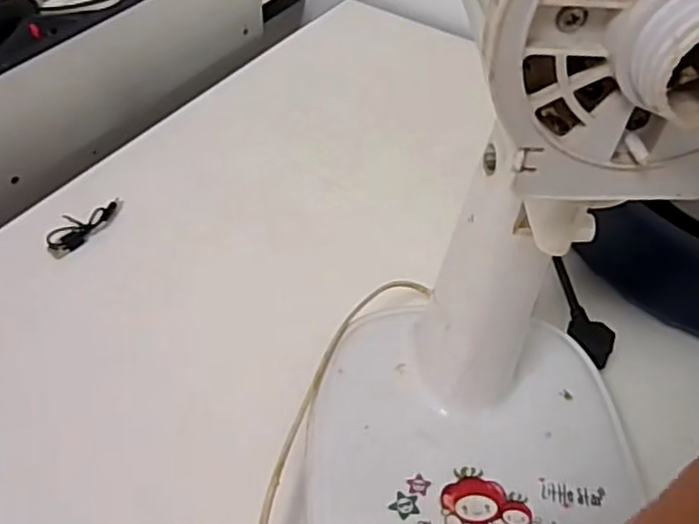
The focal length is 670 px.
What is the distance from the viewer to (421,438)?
38.3cm

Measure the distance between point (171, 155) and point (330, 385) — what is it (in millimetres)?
311

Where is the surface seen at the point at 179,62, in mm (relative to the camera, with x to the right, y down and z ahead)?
(-183, -216, 722)

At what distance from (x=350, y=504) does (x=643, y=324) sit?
0.268 meters

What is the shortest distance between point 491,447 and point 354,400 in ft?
0.272

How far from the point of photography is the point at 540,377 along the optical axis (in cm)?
41.7

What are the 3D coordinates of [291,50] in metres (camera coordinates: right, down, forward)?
(-0.064, -0.234, 0.739)

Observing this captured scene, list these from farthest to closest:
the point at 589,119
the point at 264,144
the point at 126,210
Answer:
the point at 264,144
the point at 126,210
the point at 589,119

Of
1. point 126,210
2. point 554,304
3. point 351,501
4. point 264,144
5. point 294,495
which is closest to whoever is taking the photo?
point 351,501

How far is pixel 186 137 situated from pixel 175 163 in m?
0.040

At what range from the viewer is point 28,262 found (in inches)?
20.21

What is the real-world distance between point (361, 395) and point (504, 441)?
0.086 m

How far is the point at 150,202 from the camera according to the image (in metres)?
0.569

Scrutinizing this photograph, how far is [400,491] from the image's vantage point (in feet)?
1.184

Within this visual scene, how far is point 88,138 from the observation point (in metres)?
0.658

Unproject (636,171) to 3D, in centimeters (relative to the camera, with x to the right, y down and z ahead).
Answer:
(9.0, -2.8, 21.0)

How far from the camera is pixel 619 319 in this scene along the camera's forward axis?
50.4 centimetres

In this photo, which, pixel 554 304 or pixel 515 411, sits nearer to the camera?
pixel 515 411

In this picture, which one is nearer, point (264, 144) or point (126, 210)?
point (126, 210)

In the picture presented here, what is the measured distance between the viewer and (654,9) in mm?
162

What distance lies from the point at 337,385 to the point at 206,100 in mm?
391

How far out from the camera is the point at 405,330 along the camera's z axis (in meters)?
0.430
